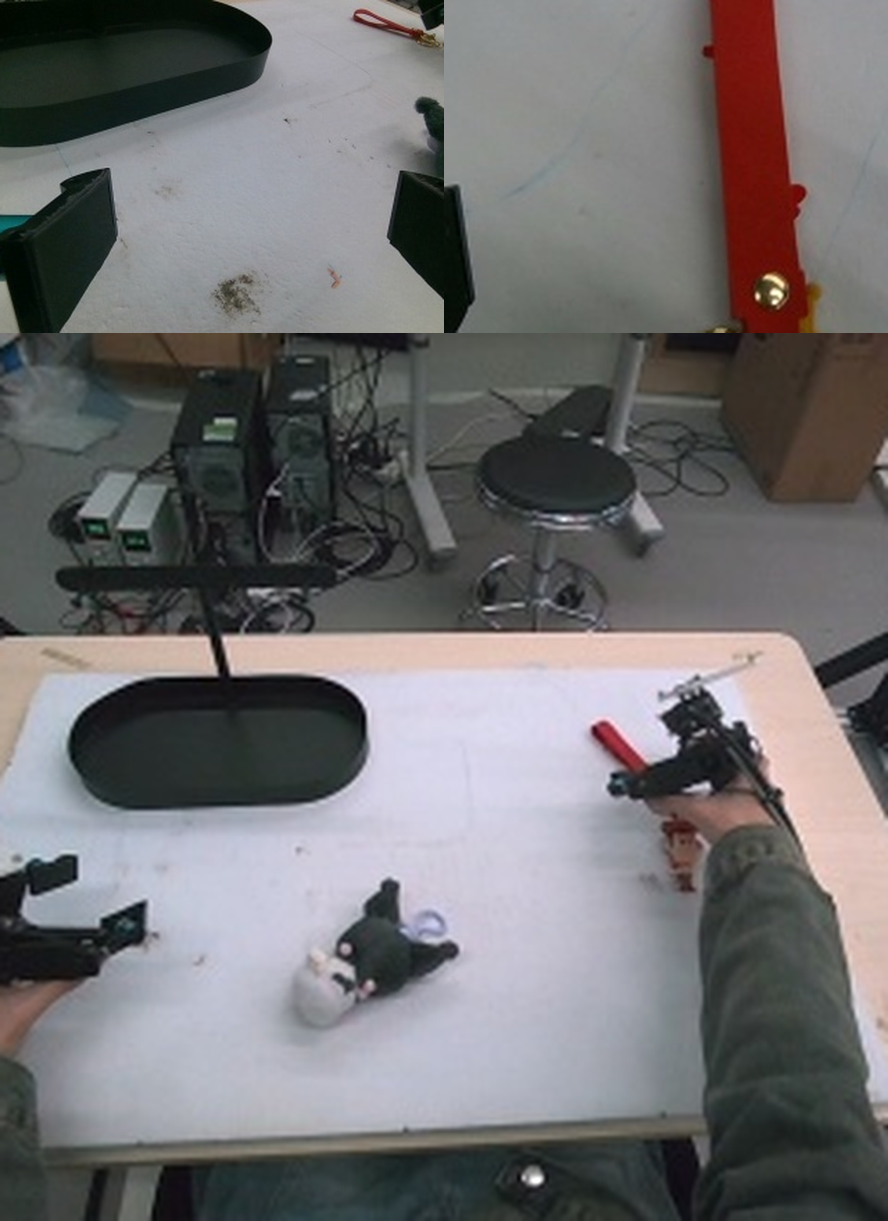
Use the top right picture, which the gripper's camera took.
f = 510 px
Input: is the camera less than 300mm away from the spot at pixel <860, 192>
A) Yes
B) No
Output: A)
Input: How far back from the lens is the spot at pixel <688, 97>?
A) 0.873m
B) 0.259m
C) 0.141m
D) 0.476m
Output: C)
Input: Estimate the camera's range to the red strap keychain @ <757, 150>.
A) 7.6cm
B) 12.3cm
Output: B)
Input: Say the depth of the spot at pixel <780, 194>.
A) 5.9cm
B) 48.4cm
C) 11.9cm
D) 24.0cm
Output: C)
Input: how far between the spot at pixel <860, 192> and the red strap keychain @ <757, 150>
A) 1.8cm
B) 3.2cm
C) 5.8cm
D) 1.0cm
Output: B)
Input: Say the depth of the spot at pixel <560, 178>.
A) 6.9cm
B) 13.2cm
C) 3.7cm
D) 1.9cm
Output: B)
